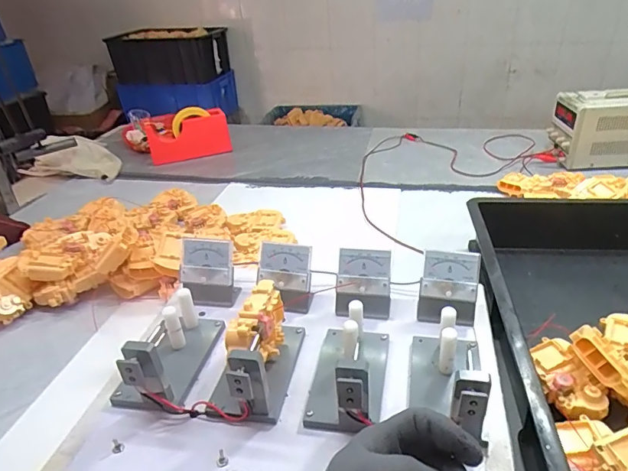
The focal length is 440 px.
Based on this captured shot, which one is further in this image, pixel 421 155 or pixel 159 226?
pixel 421 155

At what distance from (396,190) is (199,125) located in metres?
0.541

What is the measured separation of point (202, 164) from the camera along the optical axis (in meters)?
1.161

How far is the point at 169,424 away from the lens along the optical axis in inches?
16.49

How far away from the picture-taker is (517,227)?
0.717 meters

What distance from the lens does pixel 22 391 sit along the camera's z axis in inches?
22.28

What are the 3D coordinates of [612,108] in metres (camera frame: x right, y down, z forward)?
(0.661, -0.281, 0.932)

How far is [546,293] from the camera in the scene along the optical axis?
25.34 inches

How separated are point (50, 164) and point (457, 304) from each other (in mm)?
998

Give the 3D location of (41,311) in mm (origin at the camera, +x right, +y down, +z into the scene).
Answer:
(-390, 110, 672)

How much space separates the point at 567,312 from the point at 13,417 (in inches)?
28.08

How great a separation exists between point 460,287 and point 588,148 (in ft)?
2.395

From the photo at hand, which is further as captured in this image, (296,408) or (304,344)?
(304,344)

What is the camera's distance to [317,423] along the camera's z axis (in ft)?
1.318

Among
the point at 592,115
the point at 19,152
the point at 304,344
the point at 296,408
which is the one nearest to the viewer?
the point at 296,408

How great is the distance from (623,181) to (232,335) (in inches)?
34.08

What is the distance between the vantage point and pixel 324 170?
109.0 centimetres

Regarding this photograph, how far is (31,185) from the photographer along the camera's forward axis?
112.1 centimetres

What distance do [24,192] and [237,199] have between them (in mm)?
535

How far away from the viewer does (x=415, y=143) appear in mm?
1243

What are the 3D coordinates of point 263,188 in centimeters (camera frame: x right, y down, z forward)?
(-11.3, -10.8, 102.6)

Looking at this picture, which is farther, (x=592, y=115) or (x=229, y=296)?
(x=592, y=115)

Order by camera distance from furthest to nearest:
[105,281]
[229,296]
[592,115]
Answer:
1. [592,115]
2. [105,281]
3. [229,296]
